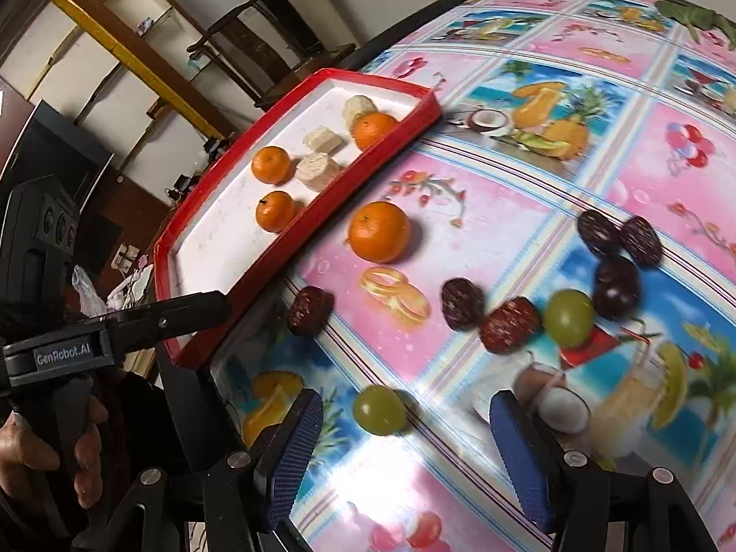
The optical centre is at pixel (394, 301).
The camera defines the axes x right, y up, z backward. What's the position of the green grape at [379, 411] relative to it in cm?
(-1.1, -4.7, -14.6)

